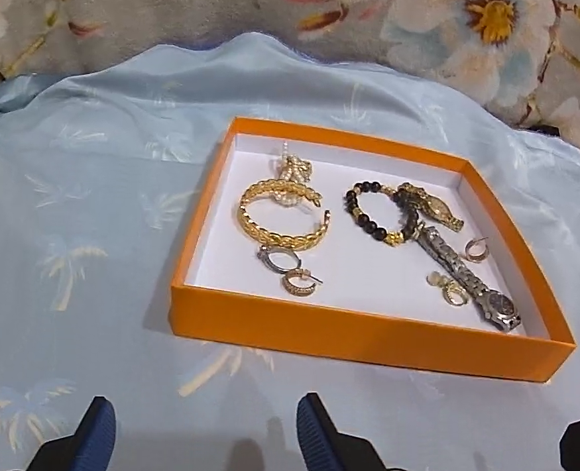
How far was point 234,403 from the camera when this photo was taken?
15.0 cm

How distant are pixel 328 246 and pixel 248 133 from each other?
0.133 meters

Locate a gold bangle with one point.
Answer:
(284, 220)

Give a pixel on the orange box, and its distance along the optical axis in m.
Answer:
[370,336], 0.169 m

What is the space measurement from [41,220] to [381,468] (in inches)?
9.23

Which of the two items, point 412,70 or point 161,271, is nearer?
point 161,271

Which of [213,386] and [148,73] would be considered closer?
[213,386]

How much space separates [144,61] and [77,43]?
10.1 centimetres

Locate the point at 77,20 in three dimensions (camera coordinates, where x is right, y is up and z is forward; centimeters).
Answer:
(-21.6, 25.0, 36.4)

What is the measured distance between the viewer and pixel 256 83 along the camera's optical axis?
0.364 meters

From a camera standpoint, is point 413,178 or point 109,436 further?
point 413,178

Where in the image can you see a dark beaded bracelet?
(376, 210)

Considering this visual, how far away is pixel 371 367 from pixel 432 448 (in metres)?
0.047

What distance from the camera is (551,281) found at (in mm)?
261

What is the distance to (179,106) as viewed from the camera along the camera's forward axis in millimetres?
367

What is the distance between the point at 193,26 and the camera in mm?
397

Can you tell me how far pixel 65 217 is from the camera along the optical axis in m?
0.227

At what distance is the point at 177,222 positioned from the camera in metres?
0.245

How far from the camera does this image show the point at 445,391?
0.566ft

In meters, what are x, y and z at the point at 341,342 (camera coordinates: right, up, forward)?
(0.023, -0.045, 0.172)
